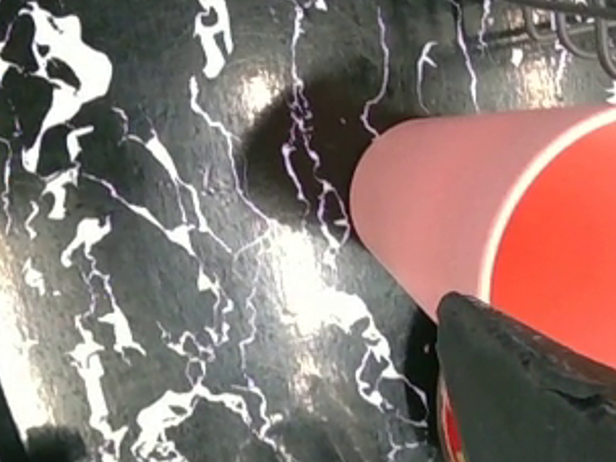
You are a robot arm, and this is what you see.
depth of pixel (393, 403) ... 340 millimetres.
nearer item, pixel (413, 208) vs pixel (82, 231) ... Pixel (413, 208).
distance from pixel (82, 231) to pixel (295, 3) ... 116 millimetres.
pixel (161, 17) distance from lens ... 280 millimetres.
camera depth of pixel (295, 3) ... 293 millimetres.
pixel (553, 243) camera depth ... 283 millimetres.
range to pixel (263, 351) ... 318 millimetres.
